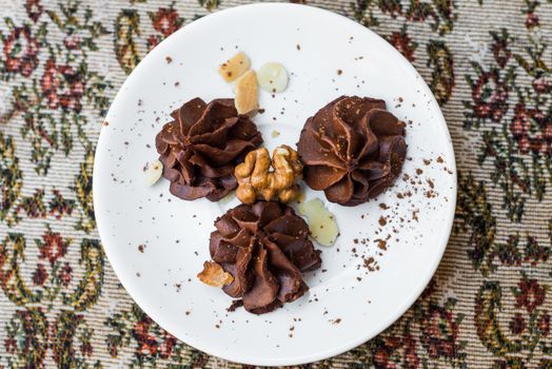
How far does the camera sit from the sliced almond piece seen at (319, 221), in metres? 0.34 metres
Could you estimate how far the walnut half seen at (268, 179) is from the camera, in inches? 13 inches
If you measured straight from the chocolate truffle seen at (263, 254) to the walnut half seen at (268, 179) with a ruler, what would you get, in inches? 1 inch
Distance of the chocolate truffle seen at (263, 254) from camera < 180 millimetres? No
